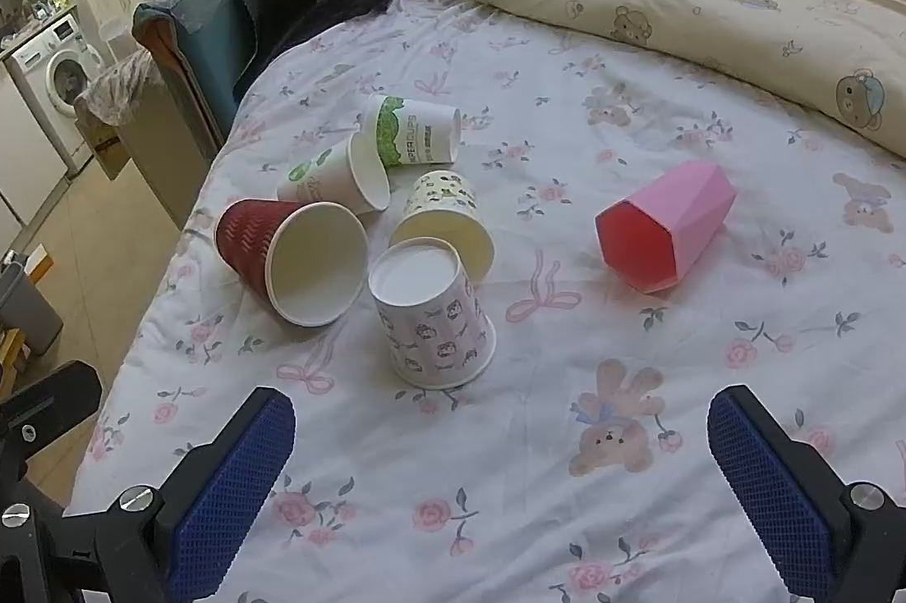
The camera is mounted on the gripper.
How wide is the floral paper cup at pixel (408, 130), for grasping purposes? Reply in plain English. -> roughly 6.0 centimetres
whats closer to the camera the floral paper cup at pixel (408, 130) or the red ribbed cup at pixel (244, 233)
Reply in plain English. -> The red ribbed cup is closer to the camera.
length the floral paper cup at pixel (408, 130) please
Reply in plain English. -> Somewhere around 9.0 centimetres.
